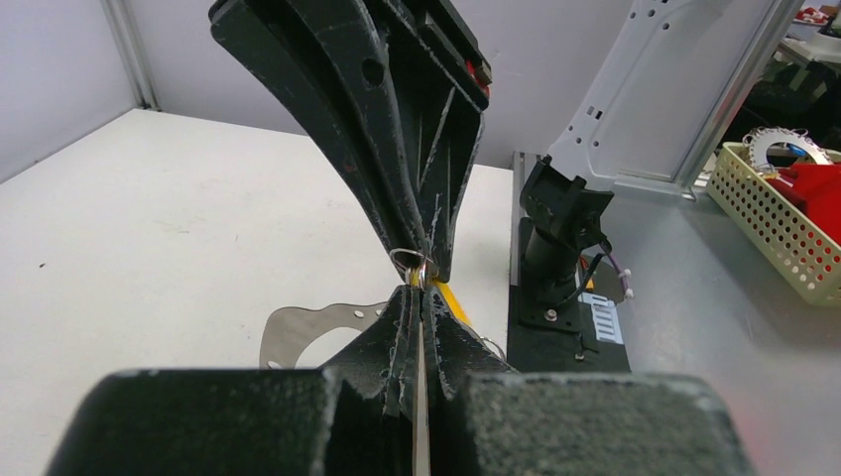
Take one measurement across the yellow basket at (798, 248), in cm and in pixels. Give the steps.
True size ~ 7.4 cm
Edges: (757, 247), (797, 210)
Size in pixels = sqrt((797 - 757)**2 + (247 - 210)**2) = 54 px
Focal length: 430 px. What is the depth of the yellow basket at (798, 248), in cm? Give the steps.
Depth = focal length * true size / size in pixels = 430 * 7.4 / 54 = 58.9 cm
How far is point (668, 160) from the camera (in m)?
0.737
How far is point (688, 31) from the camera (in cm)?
36.0
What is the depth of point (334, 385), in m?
0.035
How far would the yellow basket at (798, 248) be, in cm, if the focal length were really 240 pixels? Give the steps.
Depth = focal length * true size / size in pixels = 240 * 7.4 / 54 = 32.9 cm
